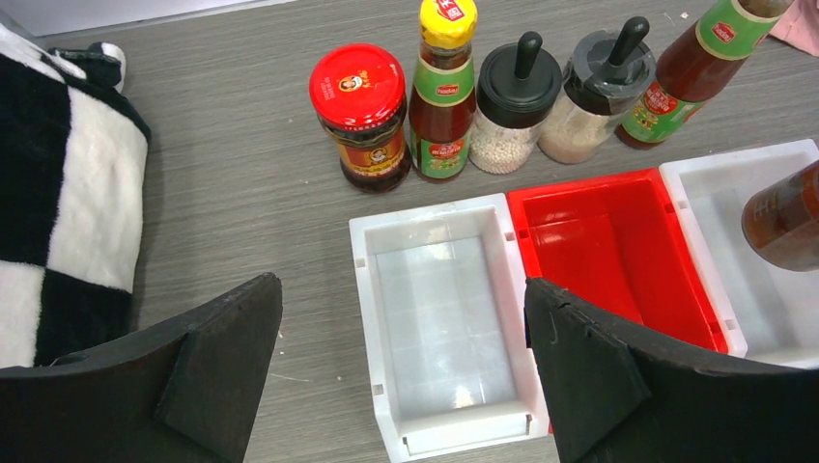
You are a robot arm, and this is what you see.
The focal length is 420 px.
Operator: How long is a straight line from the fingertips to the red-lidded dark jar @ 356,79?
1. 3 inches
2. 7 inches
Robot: 2.
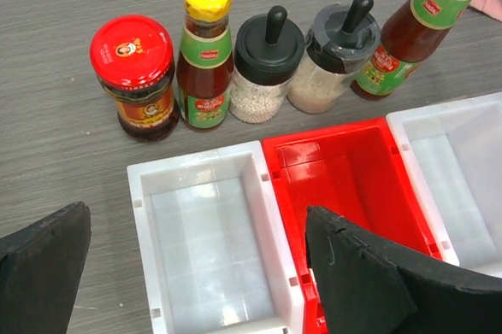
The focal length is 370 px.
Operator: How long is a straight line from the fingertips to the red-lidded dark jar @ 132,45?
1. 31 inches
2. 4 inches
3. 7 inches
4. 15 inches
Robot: 3.
